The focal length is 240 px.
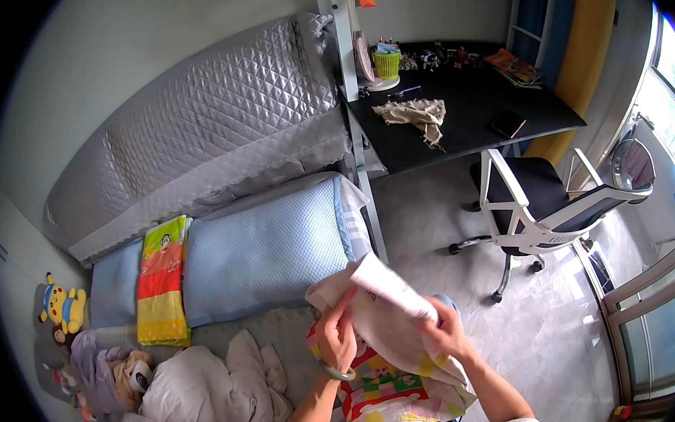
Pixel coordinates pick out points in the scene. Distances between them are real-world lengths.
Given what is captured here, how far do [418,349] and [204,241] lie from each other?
0.760m

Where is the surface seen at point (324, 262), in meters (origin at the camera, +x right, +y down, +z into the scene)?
(-0.040, 0.155, 0.714)

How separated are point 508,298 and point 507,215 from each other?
0.578 meters

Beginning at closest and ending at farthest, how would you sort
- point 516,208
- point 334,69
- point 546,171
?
point 516,208 → point 334,69 → point 546,171

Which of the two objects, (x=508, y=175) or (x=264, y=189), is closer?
(x=508, y=175)

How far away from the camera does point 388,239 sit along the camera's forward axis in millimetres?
1280

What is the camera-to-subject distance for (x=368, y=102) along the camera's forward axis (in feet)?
2.318

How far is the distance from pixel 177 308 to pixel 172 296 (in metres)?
0.050

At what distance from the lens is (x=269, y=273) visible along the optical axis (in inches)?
27.21

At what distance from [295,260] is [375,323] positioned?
1.264 feet

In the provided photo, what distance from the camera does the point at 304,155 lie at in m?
0.852

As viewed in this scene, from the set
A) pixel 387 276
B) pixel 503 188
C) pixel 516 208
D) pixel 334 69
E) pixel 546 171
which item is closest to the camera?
pixel 387 276

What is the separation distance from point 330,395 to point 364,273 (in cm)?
23.0

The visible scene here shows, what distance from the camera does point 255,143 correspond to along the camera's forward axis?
78.2 centimetres

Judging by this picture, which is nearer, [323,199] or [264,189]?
[323,199]

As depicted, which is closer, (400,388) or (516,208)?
(400,388)

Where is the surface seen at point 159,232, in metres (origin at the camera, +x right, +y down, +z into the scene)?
(-0.833, 0.090, 0.885)

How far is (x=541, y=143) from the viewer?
0.896 m

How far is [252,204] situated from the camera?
3.146ft

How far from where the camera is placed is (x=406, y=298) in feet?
1.075

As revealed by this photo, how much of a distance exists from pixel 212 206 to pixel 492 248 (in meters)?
1.379

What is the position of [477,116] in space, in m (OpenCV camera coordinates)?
(0.426, -0.299, 0.611)

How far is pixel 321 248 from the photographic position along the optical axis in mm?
734
